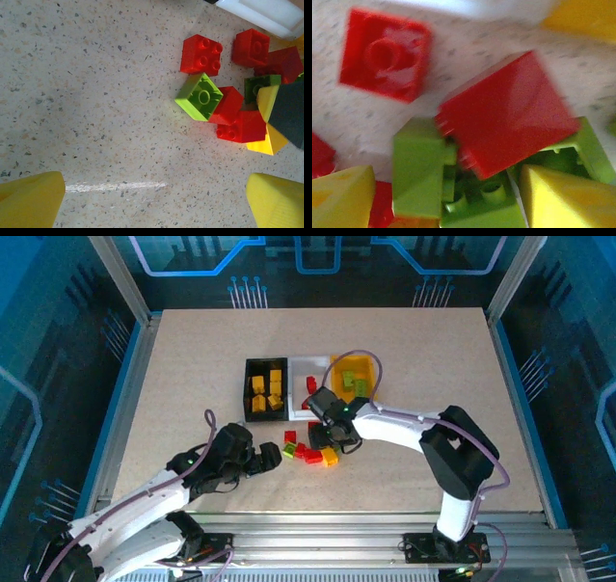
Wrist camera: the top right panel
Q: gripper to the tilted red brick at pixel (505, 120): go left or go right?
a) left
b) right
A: b
